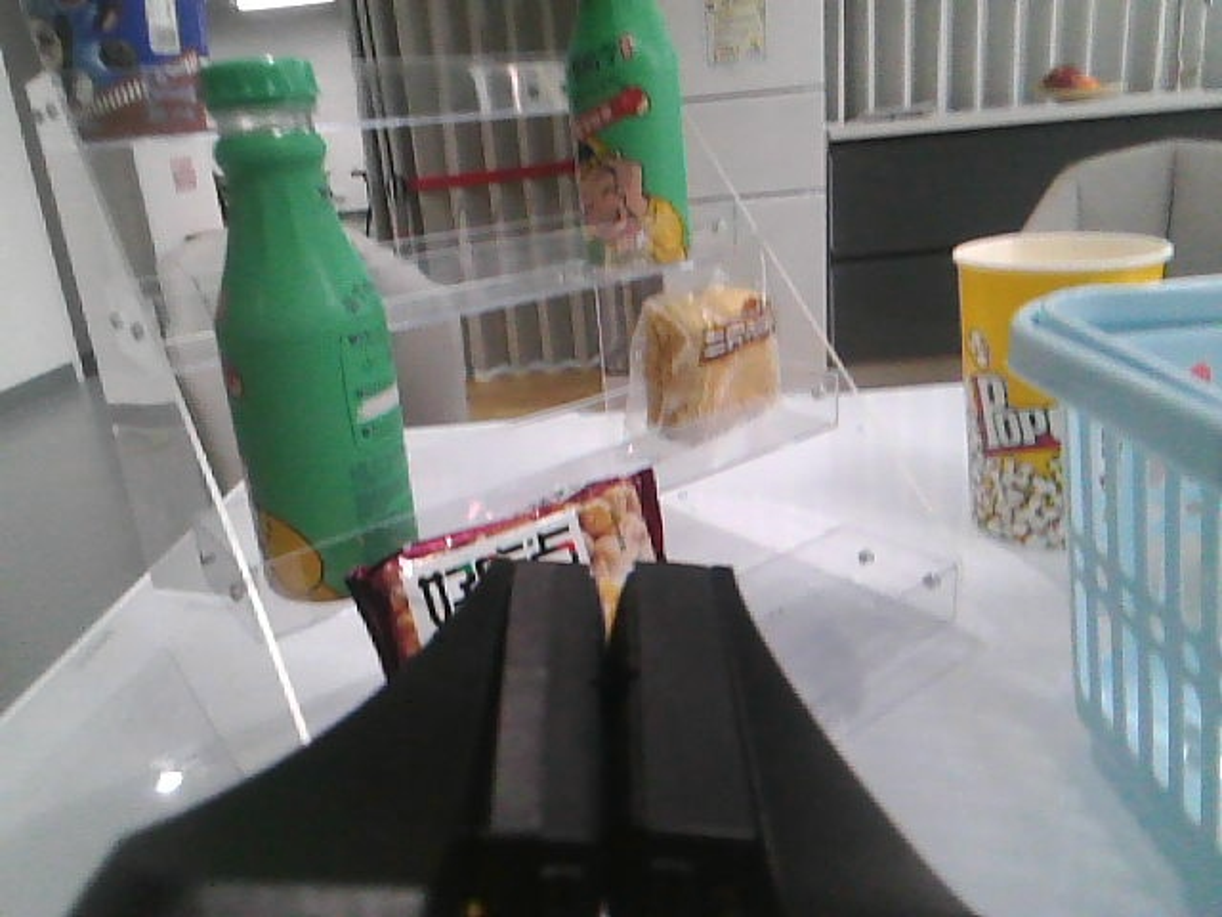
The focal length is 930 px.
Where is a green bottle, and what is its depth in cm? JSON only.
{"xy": [302, 335], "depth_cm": 35.4}
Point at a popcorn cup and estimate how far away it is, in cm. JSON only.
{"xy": [1016, 476], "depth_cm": 58.3}
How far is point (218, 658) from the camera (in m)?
0.549
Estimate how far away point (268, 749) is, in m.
0.460
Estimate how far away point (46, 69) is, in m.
0.433
